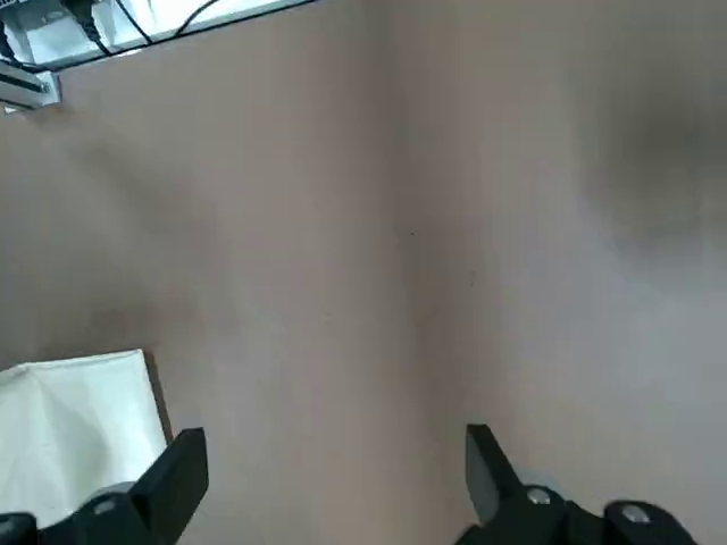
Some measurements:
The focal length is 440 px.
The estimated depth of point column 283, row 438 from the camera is 24.5 in.
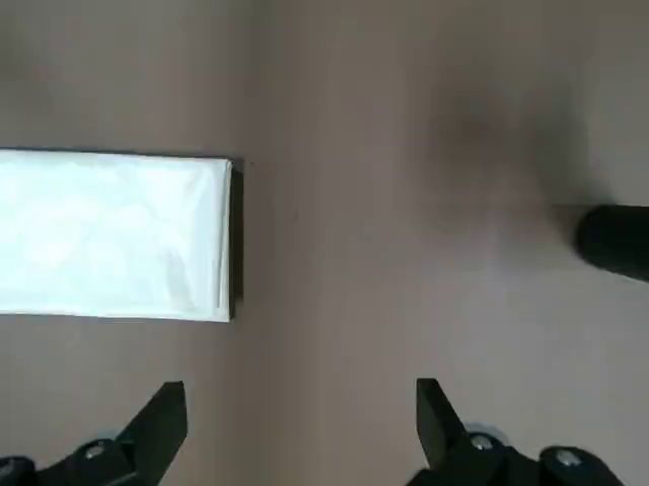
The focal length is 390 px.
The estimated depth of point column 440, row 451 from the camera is 4.3 in.
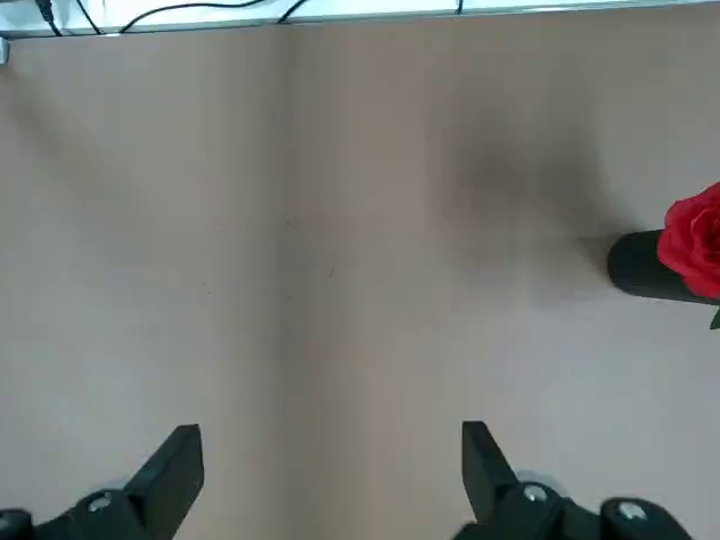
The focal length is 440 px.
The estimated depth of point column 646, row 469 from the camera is 25.8 in.
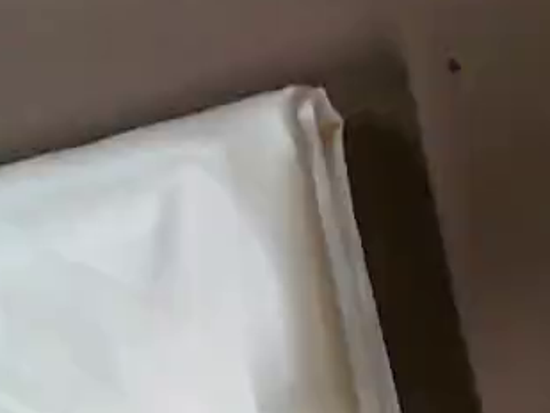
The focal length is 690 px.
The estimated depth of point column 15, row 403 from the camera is 9.2 in.
